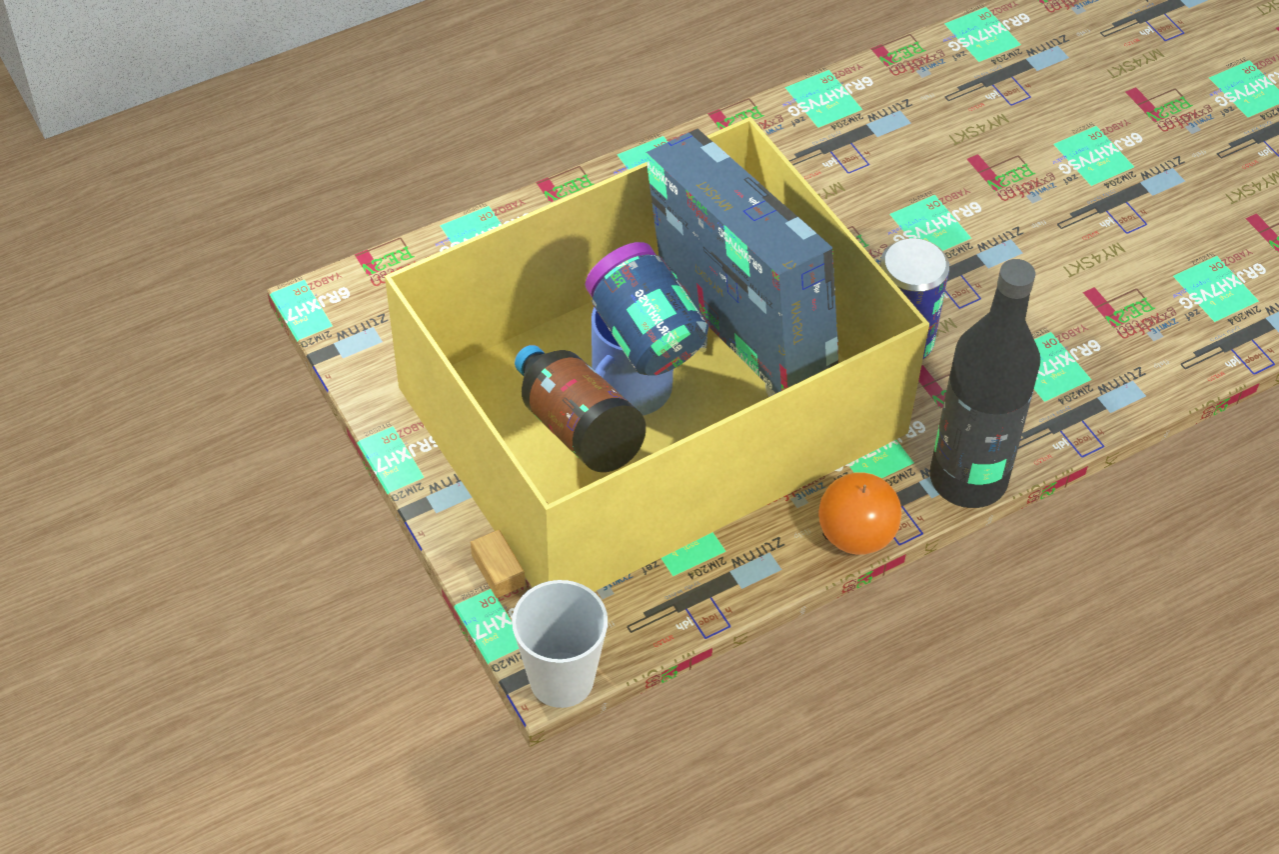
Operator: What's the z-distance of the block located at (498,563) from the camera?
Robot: 199 cm
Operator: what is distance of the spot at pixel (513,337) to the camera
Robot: 217 cm
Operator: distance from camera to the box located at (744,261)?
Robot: 195 cm
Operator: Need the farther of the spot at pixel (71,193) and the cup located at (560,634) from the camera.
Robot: the spot at pixel (71,193)
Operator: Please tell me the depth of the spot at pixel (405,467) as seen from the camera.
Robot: 208 cm
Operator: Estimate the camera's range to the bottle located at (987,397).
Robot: 192 cm
